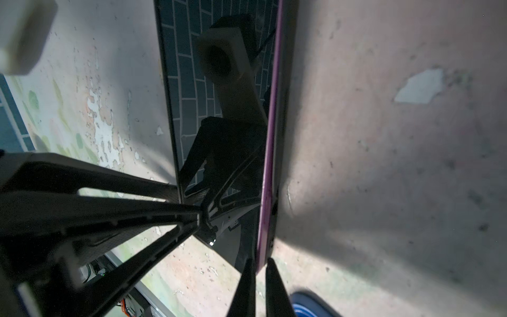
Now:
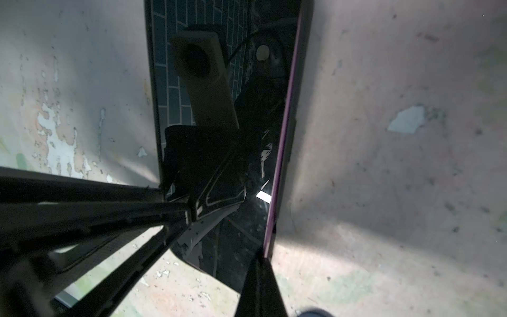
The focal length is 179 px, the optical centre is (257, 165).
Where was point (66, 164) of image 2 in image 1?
[107, 142]
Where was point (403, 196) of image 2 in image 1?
[413, 182]
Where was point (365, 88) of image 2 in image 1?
[368, 52]
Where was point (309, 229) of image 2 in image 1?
[307, 213]
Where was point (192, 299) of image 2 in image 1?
[203, 273]
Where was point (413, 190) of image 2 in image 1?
[426, 175]
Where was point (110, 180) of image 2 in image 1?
[137, 157]
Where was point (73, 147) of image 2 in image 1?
[111, 127]
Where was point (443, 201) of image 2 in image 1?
[467, 190]
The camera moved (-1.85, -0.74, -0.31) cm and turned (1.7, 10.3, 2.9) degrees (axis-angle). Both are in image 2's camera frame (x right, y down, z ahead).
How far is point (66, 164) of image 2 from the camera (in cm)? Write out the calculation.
In image 1: (107, 142)
Lens distortion: small
With the camera's turn undone = (107, 142) rotated by (-1.7, -10.3, -2.9) degrees = (41, 153)
Disparity in x = 41 - 66 = -25 px
Pixels from centre = 41 - 257 = -216 px
Depth = (focal length * move right - pixels from centre * move ahead) / disparity = (179 * (-1.85) - (-216) * (-0.31)) / (-25) = (-331.15 - 66.96) / (-25) = -398.11 / (-25) = 15.9 cm
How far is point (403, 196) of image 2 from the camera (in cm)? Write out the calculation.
In image 1: (413, 182)
Lens distortion: small
With the camera's turn undone = (413, 182) rotated by (-1.7, -10.3, -2.9) degrees = (365, 179)
Disparity in x = 365 - 403 = -38 px
Pixels from centre = 365 - 257 = 108 px
Depth = (focal length * move right - pixels from centre * move ahead) / disparity = (179 * (-1.85) - 108 * (-0.31)) / (-38) = (-331.15 - (-33.48)) / (-38) = -297.67 / (-38) = 7.8 cm
